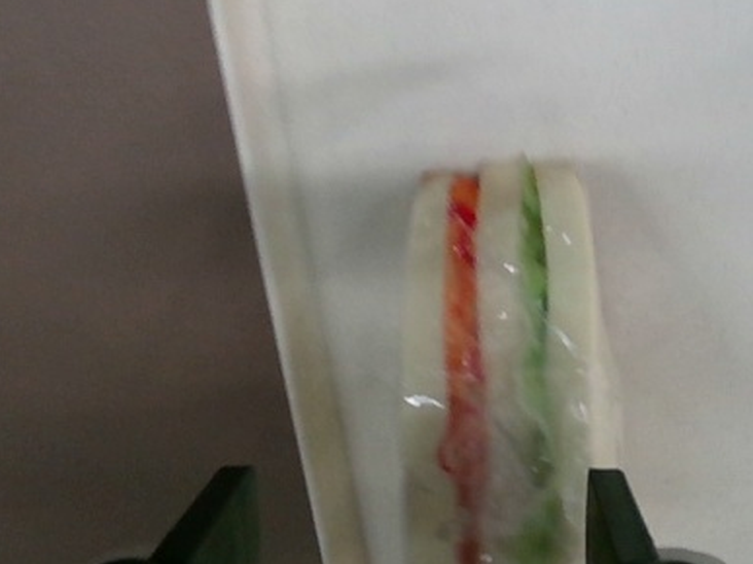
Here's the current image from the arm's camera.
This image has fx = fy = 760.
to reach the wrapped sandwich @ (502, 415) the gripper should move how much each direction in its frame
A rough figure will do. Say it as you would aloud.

right by seventeen millimetres; up by sixteen millimetres; forward by five millimetres

